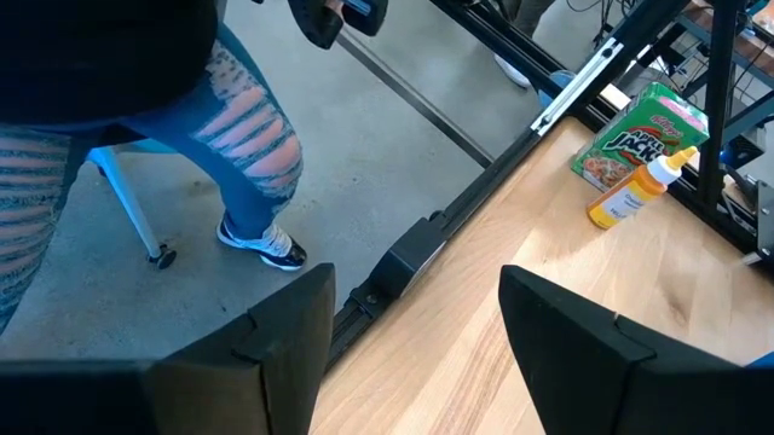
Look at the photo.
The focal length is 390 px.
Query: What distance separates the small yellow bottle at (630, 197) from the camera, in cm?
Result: That's 40.9 cm.
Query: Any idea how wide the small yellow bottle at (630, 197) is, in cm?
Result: Best guess: 3.5 cm.
